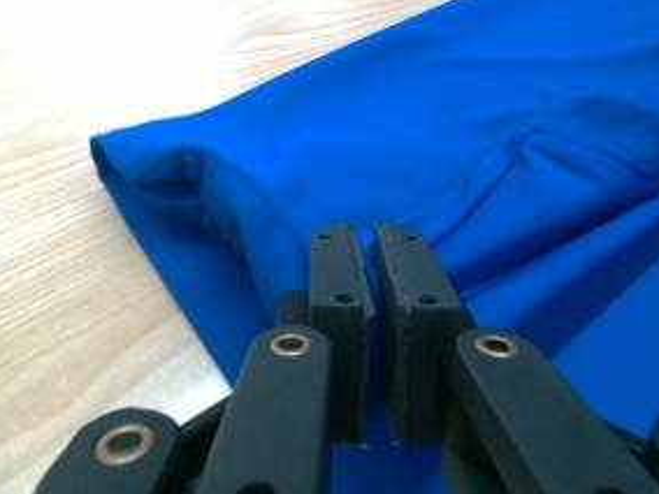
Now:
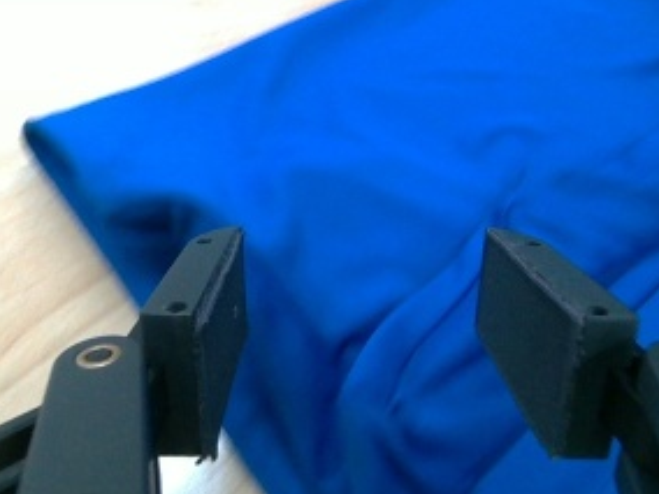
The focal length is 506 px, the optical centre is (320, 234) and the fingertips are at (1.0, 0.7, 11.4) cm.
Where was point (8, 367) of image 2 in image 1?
[99, 391]
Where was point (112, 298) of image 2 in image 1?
[186, 334]
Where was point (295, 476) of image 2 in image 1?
out of view
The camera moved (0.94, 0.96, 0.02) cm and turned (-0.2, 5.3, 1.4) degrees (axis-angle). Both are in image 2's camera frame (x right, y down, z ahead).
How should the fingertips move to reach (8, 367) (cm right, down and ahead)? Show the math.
In image 1: (99, 391)
Lens distortion: small
Without the rotation = (99, 391) rotated by (0.2, -5.3, -1.4) degrees = (45, 402)
Disparity in x = 45 - 8 = 37 px
Pixels from centre = 45 - 320 = -275 px
Depth = (focal length × move right - pixels from centre × move ahead) / disparity = (506 × 0.94 - (-275) × 0.02) / 37 = (475.64 - (-5.5)) / 37 = 481.14 / 37 = 13.0 cm
Right of the camera = (x - centre x) × depth / focal length = (8 - 320) × 13.0 / 506 = -8.0 cm
Down from the camera = (y - centre y) × depth / focal length = (367 - 234) × 13.0 / 506 = 3.4 cm
Offset = (right, down, depth) - fingertips = (-8.0, 3.4, 13.0) - (1.0, 0.7, 11.4) = (-9.0, 2.7, 1.6) cm
Would the fingertips close on that exact spot? no
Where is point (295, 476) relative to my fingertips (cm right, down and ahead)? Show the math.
In image 1: out of view, so can't triangulate
Estimated depth ≈ 10.5 cm
Right of the camera = (x - centre x) × depth / focal length = (295 - 320) × 10.5 / 506 = -0.5 cm
Down from the camera = (y - centre y) × depth / focal length = (476 - 234) × 10.5 / 506 = 5.0 cm
Offset = (right, down, depth) - fingertips = (-0.5, 5.0, 10.5) - (1.0, 0.7, 11.4) = (-1.5, 4.3, -0.9) cm
Would the fingertips close on that exact spot? no
